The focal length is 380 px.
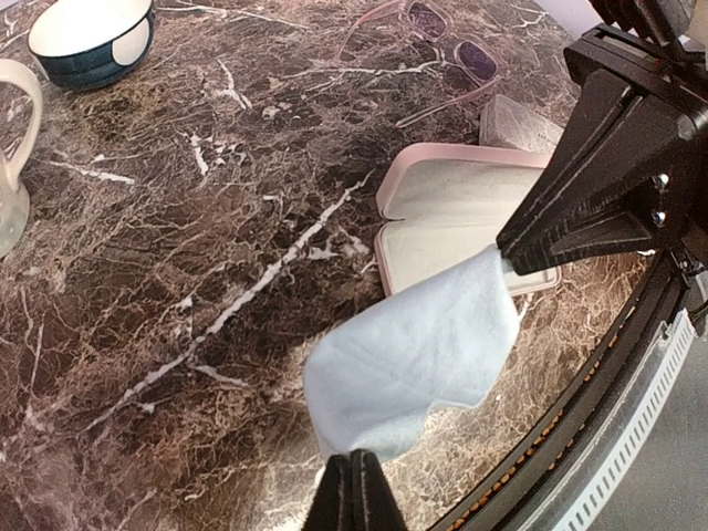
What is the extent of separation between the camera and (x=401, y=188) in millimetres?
231

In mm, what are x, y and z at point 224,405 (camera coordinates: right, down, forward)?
(-74, 85, 214)

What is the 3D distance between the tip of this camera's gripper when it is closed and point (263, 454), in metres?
0.142

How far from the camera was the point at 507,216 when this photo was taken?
30.6 centimetres

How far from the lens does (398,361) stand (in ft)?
0.390

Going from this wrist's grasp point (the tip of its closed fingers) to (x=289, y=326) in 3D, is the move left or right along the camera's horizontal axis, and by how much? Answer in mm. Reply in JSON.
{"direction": "left", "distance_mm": 38}

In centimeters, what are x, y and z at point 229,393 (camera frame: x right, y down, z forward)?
(-7.1, 7.7, 21.7)

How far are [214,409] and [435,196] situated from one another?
19.9 cm

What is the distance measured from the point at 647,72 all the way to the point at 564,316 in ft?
0.828

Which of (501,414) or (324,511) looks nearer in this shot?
(324,511)

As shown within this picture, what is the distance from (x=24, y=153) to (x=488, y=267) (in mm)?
267

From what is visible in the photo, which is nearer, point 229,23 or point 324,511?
point 324,511

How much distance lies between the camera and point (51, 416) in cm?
18.0

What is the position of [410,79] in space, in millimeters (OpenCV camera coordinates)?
(67, -189, 348)

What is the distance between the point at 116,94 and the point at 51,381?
0.776ft

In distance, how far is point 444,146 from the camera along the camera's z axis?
0.695 feet

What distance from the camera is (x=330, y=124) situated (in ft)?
0.993

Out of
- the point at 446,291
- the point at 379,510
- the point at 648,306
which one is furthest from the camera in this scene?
the point at 648,306

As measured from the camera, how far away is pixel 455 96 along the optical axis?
1.167ft

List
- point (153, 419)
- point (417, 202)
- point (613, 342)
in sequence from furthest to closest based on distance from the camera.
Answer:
1. point (613, 342)
2. point (417, 202)
3. point (153, 419)

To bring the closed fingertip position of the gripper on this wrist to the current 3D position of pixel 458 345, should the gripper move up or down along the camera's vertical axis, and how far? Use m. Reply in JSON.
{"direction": "up", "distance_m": 0.028}

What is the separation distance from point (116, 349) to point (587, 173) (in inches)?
10.23

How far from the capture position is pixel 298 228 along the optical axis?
265 mm

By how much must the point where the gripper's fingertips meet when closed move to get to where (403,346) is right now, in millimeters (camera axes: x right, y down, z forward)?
(17, -28, 29)

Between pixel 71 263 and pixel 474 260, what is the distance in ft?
0.818

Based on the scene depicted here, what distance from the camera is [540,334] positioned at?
0.936 feet
